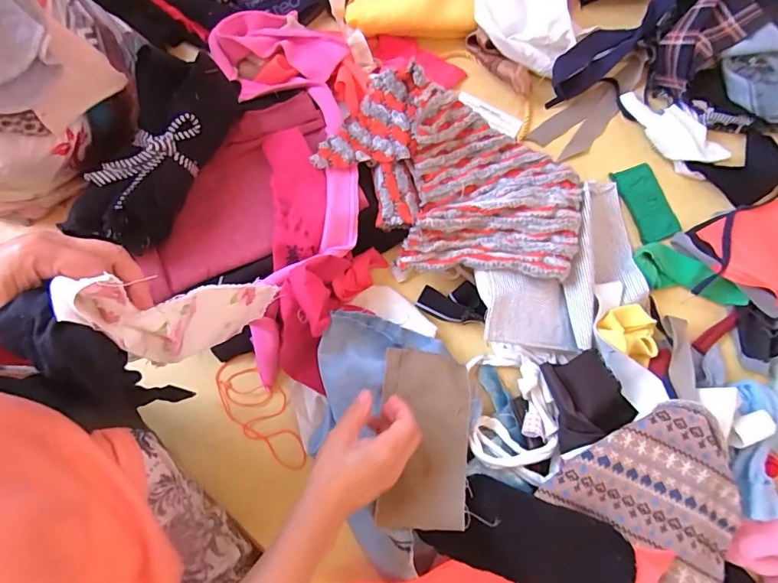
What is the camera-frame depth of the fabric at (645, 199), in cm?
60.1
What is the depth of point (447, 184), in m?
0.462
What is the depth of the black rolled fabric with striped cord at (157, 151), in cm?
47.3
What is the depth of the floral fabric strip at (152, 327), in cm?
38.6
